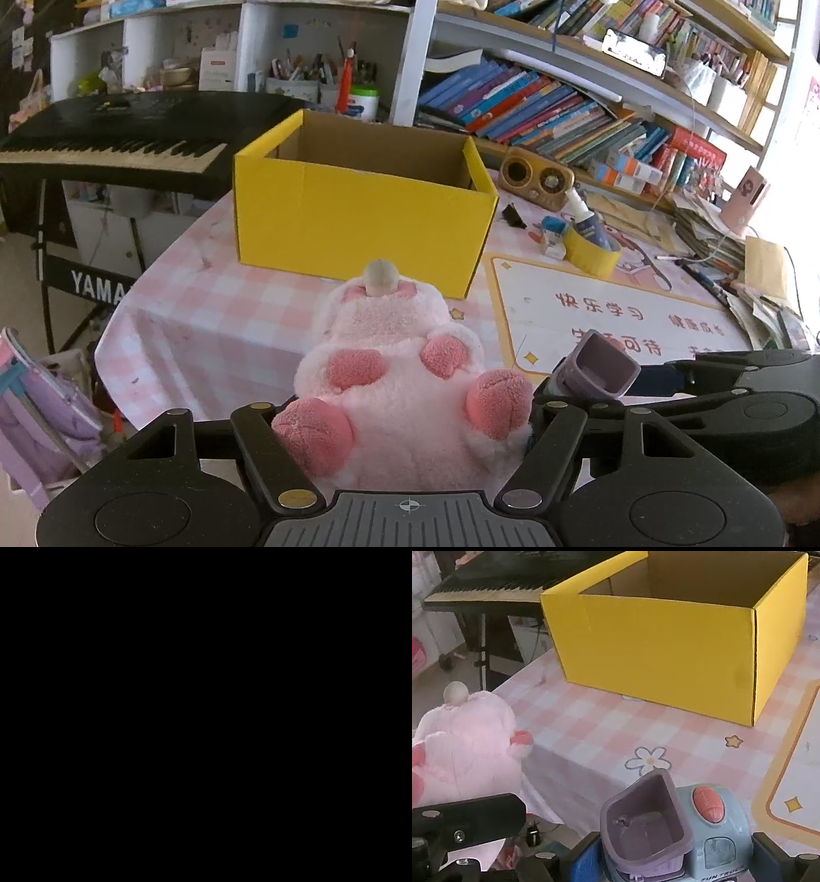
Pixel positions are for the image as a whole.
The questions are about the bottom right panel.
### Let me know the depth of the plush toy at (444, 751). (Unit: m) Round it. Use a full sentence.
Relative to the camera, the plush toy at (444, 751) sits at a depth of 0.14 metres.

### Depth to the box at (679, 639), please. (Unit: m) Round it. Use a full sentence.
Seen from the camera, the box at (679, 639) lies at a depth of 0.31 metres.

### Find the depth of point (561, 623). (Unit: m) Round it. Use a full sentence.
Point (561, 623) lies at roughly 0.39 metres from the camera.

### Pick the farther one: the light-blue toy truck at (674, 844) or point (546, 637). Use a full sentence.
Of the light-blue toy truck at (674, 844) and point (546, 637), the camera is farther from point (546, 637).

### Work out which of point (766, 613) and point (716, 560) is closer to the camera. Use a full sentence.
Of point (766, 613) and point (716, 560), the camera is closer to point (766, 613).

